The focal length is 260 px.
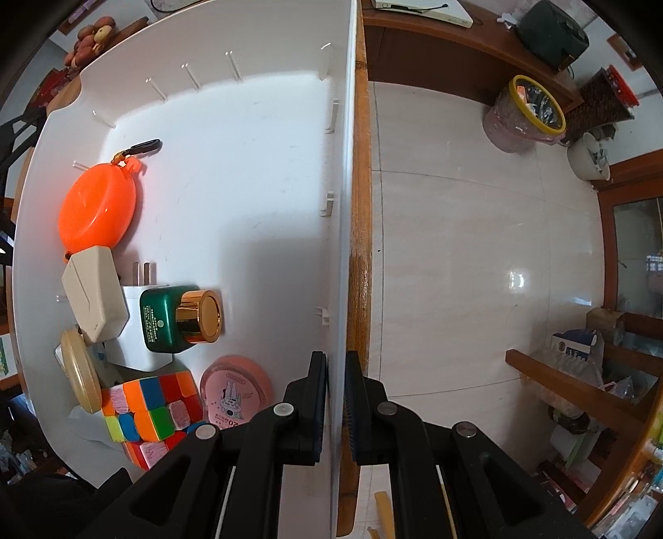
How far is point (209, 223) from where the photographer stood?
0.491ft

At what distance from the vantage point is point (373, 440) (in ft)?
0.227

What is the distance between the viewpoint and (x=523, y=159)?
30.59 inches

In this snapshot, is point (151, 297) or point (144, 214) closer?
point (151, 297)

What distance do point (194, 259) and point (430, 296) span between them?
0.777 m

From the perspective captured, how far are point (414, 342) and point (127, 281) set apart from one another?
0.814 metres

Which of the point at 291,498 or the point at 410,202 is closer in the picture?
the point at 291,498

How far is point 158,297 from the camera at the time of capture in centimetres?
11.5

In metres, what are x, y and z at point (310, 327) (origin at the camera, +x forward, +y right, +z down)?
(0.154, -0.015, 0.021)

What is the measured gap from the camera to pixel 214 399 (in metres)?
0.139

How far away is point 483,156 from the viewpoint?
77.6cm

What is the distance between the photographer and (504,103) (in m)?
0.569

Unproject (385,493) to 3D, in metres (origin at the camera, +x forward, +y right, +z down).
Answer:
(0.866, 0.219, 0.884)

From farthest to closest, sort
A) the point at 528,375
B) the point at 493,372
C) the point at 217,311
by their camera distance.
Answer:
the point at 493,372 > the point at 528,375 > the point at 217,311

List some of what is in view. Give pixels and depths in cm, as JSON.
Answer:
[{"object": "bin", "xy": [248, 174], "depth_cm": 14.8}]

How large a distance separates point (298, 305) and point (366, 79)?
0.180 meters

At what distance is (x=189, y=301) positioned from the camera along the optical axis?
0.124 metres

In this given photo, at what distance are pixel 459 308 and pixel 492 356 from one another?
0.852 feet
